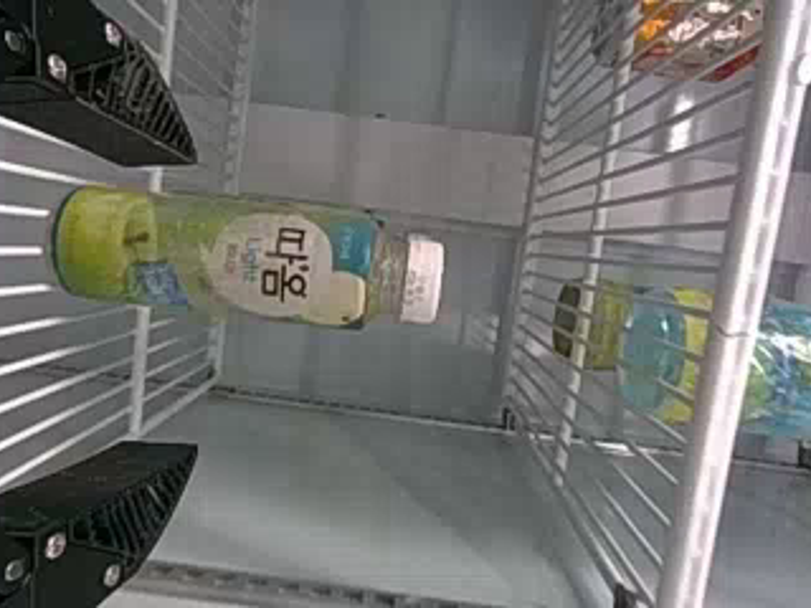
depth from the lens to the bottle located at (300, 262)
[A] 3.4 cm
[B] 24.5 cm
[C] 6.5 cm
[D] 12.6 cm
B
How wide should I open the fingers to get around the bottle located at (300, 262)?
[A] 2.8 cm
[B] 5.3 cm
B
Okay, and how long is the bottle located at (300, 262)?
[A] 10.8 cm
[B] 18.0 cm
B
